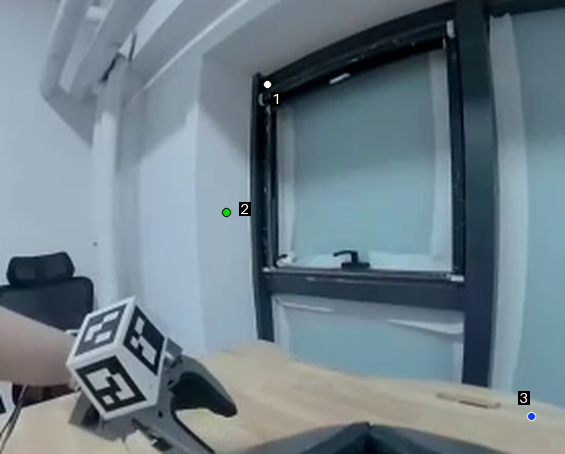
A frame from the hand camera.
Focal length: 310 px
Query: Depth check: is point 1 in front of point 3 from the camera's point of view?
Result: No
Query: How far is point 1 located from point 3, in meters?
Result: 1.465 metres
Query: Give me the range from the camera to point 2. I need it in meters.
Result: 1.276 metres
